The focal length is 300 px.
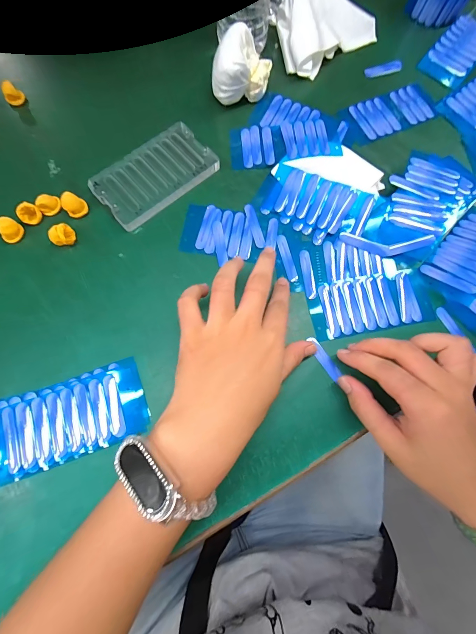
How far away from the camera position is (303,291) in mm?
293

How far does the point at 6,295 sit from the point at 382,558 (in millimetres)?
533

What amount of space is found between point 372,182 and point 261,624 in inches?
16.56

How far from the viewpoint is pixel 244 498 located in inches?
9.50

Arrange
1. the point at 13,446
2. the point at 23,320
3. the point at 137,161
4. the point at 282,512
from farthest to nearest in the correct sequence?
the point at 282,512 → the point at 137,161 → the point at 23,320 → the point at 13,446

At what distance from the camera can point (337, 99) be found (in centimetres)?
36.5

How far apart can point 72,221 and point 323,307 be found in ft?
0.863

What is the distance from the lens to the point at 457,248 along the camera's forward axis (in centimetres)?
30.4

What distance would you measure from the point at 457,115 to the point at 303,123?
7.51 inches

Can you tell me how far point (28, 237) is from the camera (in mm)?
301

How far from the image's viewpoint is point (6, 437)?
245 mm

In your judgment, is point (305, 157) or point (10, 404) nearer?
point (10, 404)

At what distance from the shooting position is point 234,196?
32.0cm

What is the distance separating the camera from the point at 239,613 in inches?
11.88

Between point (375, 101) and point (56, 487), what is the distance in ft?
1.686

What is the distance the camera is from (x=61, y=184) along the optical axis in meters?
0.316

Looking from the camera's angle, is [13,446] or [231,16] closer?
[13,446]

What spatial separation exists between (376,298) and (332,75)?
0.295 metres

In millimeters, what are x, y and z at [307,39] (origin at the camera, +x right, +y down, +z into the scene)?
(80, -320, 350)

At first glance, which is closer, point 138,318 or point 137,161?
point 138,318

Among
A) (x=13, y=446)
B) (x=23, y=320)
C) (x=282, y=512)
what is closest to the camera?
(x=13, y=446)

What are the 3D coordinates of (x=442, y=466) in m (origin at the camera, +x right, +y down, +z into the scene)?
(0.140, 0.102, 0.208)

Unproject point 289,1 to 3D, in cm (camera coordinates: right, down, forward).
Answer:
(5.9, -36.4, 35.0)
